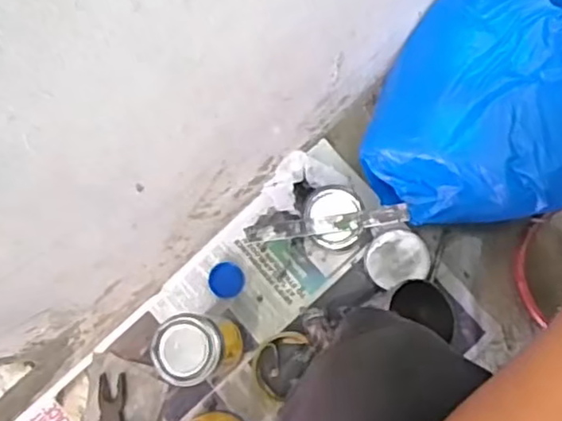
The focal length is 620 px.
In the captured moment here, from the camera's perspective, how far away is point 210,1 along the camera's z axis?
1.262ft

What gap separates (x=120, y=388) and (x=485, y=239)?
0.483 m

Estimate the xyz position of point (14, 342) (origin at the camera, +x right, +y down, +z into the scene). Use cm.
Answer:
(-24.9, 12.4, 58.5)

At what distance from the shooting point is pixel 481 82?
2.079 ft

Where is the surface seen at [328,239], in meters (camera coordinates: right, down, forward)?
(0.055, 0.034, 0.719)

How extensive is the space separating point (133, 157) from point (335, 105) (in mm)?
325

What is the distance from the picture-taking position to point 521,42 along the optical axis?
63.1 cm

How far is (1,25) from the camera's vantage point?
0.287 meters

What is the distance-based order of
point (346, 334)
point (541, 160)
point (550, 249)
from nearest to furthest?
point (346, 334) < point (541, 160) < point (550, 249)

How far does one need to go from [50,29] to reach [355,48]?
0.384 meters

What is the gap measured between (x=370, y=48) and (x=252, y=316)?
350 mm

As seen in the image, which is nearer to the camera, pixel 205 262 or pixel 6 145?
pixel 6 145

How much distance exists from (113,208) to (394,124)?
0.326m

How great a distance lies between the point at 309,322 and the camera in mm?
733

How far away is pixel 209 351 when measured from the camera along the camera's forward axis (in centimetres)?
64.7

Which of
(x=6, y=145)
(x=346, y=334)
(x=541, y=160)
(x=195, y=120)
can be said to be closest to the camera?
(x=6, y=145)

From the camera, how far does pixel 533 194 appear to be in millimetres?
628

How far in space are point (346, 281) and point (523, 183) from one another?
0.243 meters

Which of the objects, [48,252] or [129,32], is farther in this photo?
[48,252]

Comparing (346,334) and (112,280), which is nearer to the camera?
(346,334)

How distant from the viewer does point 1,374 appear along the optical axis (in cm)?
67.5

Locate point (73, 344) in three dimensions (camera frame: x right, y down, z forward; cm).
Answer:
(-23.7, 15.3, 71.5)

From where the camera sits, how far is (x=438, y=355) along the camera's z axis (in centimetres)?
41.9
